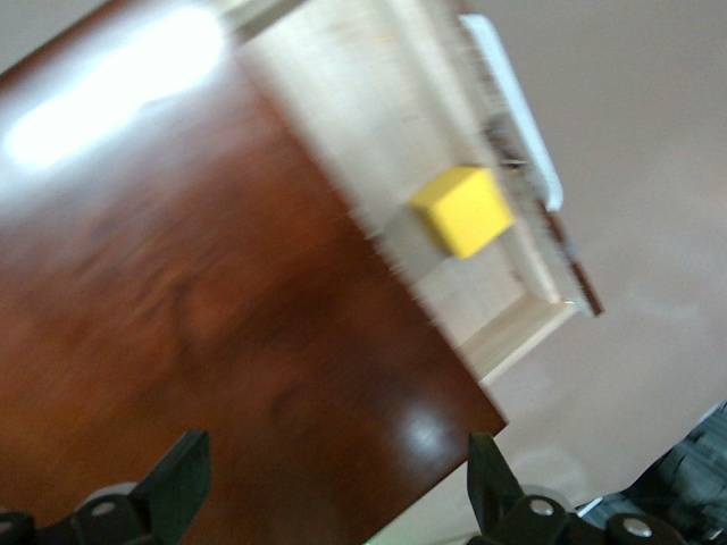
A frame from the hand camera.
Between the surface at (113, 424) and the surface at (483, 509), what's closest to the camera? surface at (483, 509)
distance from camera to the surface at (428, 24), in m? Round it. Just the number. 0.28
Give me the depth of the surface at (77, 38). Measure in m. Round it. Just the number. 0.19
